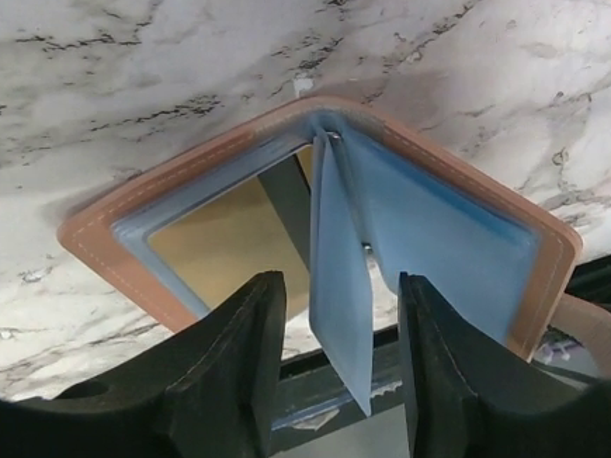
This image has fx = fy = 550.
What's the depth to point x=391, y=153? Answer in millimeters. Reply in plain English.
Depth: 152 millimetres.
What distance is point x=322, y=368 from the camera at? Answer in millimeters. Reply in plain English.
Estimated at 334 millimetres.
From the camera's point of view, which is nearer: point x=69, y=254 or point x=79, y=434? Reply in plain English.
Closer: point x=79, y=434
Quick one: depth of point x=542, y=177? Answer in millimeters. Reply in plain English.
Point x=542, y=177 sits about 252 millimetres away.
